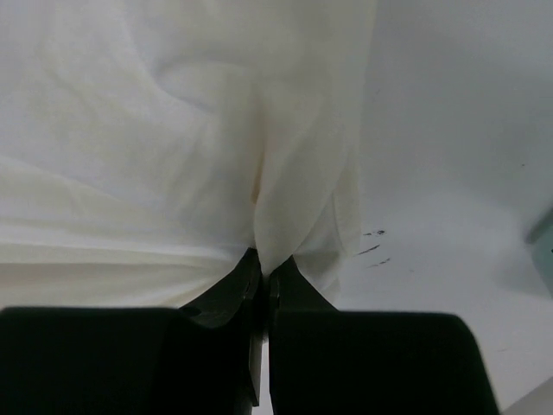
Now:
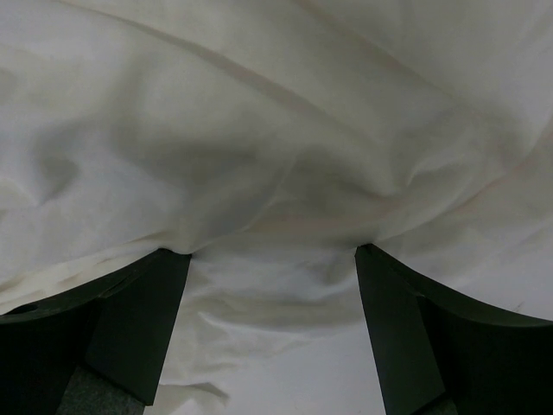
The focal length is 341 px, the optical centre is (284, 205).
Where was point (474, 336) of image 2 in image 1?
on the gripper
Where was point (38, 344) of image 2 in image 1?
on the gripper
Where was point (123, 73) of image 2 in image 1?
out of view
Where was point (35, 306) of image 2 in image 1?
on the gripper
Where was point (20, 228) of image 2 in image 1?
out of view
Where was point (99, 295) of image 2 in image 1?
on the gripper
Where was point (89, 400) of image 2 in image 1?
on the gripper
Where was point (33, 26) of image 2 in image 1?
out of view
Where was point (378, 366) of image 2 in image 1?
on the gripper
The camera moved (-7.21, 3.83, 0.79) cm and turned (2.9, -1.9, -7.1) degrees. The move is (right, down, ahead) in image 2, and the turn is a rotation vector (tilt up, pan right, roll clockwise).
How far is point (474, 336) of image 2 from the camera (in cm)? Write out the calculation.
Match in image 1: it moves with the camera, so can't triangulate
Estimated depth ≈ 5.8 cm
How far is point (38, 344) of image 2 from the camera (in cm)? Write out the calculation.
Match in image 1: it moves with the camera, so can't triangulate
Estimated depth ≈ 6.0 cm
